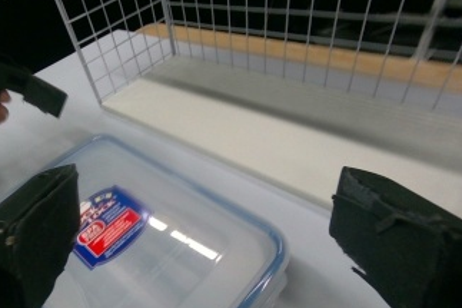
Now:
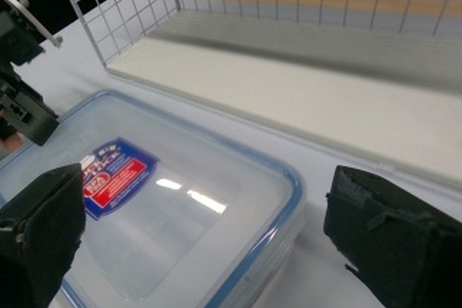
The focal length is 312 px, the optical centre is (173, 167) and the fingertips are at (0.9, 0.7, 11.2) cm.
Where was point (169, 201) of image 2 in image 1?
[164, 251]
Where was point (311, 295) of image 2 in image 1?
out of view
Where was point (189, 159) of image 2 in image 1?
[183, 212]
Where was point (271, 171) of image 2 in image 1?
[258, 230]
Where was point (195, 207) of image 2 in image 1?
[190, 258]
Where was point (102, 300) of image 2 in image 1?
out of view
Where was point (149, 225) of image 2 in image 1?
[144, 276]
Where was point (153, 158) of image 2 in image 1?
[148, 209]
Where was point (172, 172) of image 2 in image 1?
[167, 223]
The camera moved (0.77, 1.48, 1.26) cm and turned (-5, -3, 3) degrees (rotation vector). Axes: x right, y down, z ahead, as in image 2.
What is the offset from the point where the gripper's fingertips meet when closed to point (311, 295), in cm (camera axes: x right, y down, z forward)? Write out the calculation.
Same point in image 1: out of view, so can't triangulate
Depth by eye: about 17.9 cm
Right of the camera = (x - centre x) * depth / focal length = (311 - 173) * 17.9 / 312 = 7.9 cm
Down from the camera = (y - centre y) * depth / focal length = (295 - 167) * 17.9 / 312 = 7.3 cm
From the fingertips = (right, down, depth) - fingertips = (7.9, 7.3, 17.9) - (0.9, 0.7, 11.2) = (7.0, 6.6, 6.7) cm
Between the fingers? no
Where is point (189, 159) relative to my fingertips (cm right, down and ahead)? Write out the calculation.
Same point in image 1: (183, 212)
Lens distortion: small
With the camera's turn undone = (183, 212) rotated by (5, 3, -3) degrees = (201, 184)
Disparity in y = 184 - 159 = 25 px
Pixels from centre = 184 - 167 = 17 px
Depth = (focal length * move down - pixels from centre * move ahead) / disparity = (312 * 1.48 - 17 * 1.26) / 25 = (461.76 - 21.42) / 25 = 440.34 / 25 = 17.6 cm
Right of the camera = (x - centre x) * depth / focal length = (189 - 173) * 17.6 / 312 = 0.9 cm
Down from the camera = (y - centre y) * depth / focal length = (159 - 167) * 17.6 / 312 = -0.5 cm
From the fingertips = (right, down, depth) - fingertips = (0.9, -0.5, 17.6) - (0.9, 0.7, 11.2) = (0.0, -1.2, 6.4) cm
Between the fingers? no
